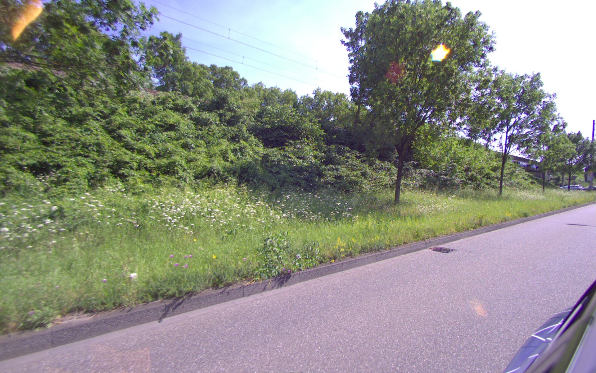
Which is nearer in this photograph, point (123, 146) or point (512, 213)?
point (123, 146)

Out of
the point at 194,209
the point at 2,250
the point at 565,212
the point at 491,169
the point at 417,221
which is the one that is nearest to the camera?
the point at 2,250

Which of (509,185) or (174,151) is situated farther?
(509,185)

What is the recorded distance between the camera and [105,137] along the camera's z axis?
11038mm

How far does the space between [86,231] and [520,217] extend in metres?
14.9

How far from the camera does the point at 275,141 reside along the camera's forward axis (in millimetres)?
16815

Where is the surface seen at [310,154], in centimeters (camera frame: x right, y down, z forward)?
(86, -146, 1607)

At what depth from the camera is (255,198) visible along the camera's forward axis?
31.4ft

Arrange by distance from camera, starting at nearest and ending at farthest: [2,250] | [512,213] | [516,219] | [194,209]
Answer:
[2,250] → [194,209] → [516,219] → [512,213]

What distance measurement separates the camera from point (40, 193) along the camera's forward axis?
26.6 feet

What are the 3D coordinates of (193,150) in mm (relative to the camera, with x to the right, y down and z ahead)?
(-4296, -1335, 13204)

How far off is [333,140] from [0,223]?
18110 mm

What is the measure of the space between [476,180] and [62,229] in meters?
29.5

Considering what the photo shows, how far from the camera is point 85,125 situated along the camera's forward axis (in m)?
11.2

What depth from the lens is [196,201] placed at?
8085mm

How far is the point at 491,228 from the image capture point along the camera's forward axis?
1006 cm

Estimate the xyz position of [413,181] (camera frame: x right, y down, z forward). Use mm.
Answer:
(7794, -54, 20161)

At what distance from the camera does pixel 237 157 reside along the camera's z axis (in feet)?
44.4

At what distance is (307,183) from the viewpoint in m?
13.8

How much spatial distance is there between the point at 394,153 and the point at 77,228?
20304 mm

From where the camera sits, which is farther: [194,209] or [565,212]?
[565,212]

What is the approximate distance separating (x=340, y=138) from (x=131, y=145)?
14923mm

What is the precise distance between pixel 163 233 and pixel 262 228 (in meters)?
2.03
